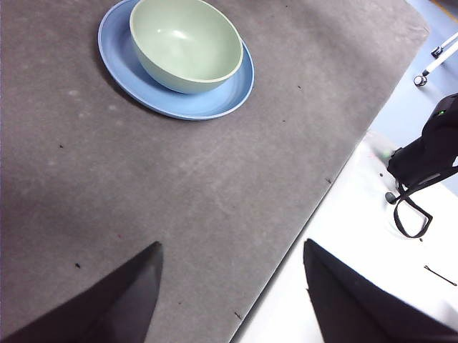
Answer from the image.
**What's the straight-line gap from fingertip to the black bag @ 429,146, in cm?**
41.0 centimetres

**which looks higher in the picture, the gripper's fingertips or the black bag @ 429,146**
the black bag @ 429,146

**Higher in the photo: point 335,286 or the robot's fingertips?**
the robot's fingertips

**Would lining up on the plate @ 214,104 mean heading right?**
no

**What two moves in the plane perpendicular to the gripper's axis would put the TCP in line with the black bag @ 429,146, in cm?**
25.9 centimetres right, then 4.9 centimetres down

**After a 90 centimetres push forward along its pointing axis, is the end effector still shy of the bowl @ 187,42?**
no

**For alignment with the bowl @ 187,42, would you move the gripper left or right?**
left

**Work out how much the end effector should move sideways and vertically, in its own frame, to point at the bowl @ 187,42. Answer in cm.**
6.7 centimetres left, then 8.1 centimetres up

